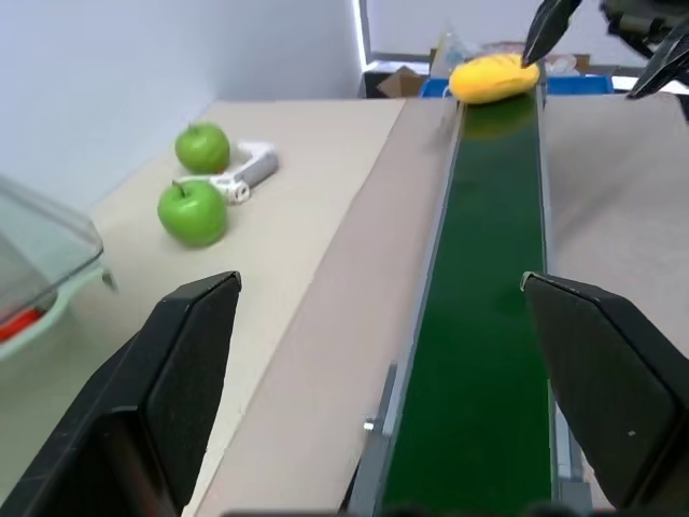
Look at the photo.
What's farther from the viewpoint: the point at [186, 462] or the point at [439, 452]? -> the point at [439, 452]
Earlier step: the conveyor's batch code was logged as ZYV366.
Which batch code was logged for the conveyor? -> ZYV366
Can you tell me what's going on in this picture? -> A robot gripper's open black jaws face a table with a green conveyor belt carrying a yellow oblong object at its far end, with two green apples and a white and grey device to the left.
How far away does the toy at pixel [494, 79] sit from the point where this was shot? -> 50.6 centimeters
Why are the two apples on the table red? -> The two apples are actually green, not red.
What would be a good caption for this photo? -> A gripper's view along a green conveyor belt, with fruit-like objects nearby.
